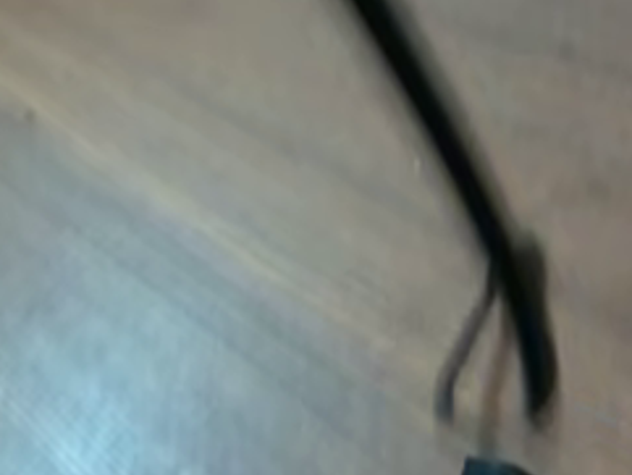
Find which of the surface at (x=38, y=158) and the surface at (x=570, y=17) lies farther from the camera. -> As for the surface at (x=38, y=158) and the surface at (x=570, y=17), the farther away is the surface at (x=570, y=17).
Which is more close to camera, the surface at (x=504, y=381) or the surface at (x=114, y=119)? -> Checking the surface at (x=504, y=381) against the surface at (x=114, y=119), the one with less depth is the surface at (x=504, y=381).
Which is farther from the spot the photo was taken from, the surface at (x=100, y=436) or the surface at (x=129, y=206)? -> Of the surface at (x=100, y=436) and the surface at (x=129, y=206), the one with the larger depth is the surface at (x=129, y=206).
Depth estimate for the surface at (x=232, y=284), please. -> The range from the camera to the surface at (x=232, y=284) is 232 mm.
I'm wondering how far the surface at (x=232, y=284) is from the surface at (x=504, y=381). -> The distance separating the surface at (x=504, y=381) and the surface at (x=232, y=284) is roughly 71 mm.
